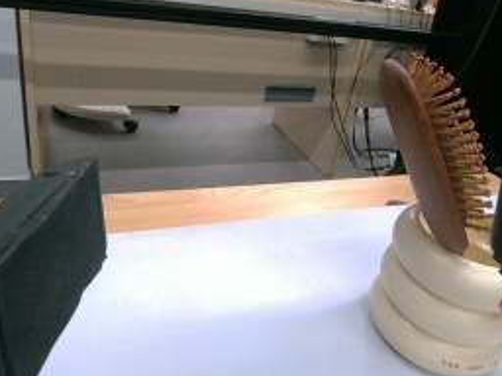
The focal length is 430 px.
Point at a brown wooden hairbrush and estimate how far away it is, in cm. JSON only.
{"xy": [432, 122], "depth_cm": 23.9}
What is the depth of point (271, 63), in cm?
154.0
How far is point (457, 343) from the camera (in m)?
0.29
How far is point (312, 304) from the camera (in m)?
0.35
